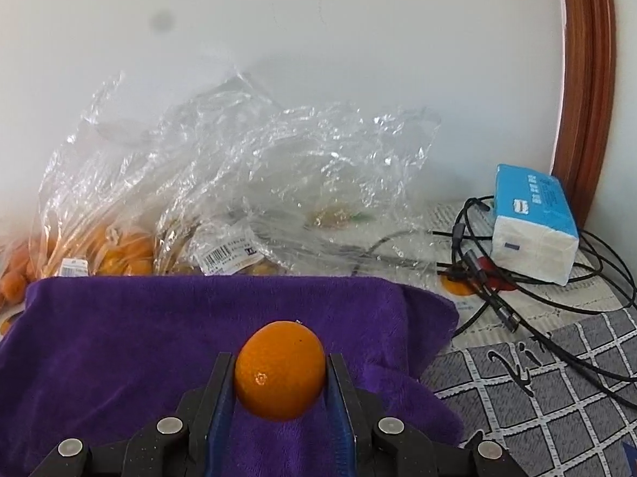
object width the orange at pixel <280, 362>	33 millimetres
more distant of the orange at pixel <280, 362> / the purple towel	The purple towel
